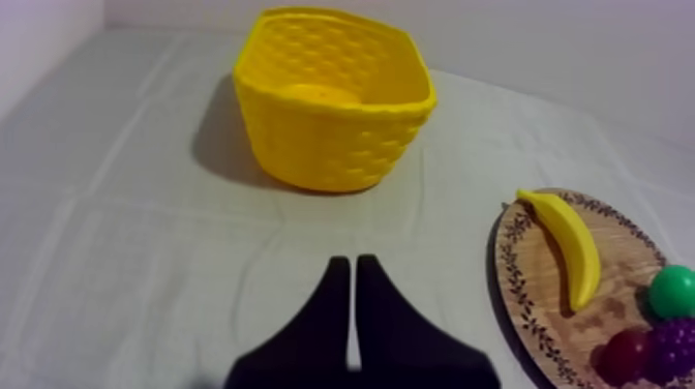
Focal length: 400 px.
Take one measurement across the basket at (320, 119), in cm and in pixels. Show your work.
Physical size ≈ 17.1 cm
Edges: (234, 73), (417, 128)
Size in pixels = sqrt((417 - 234)^2 + (128 - 73)^2) = 191 px
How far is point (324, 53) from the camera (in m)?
0.506
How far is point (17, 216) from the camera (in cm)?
30.1
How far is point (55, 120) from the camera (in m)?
0.412
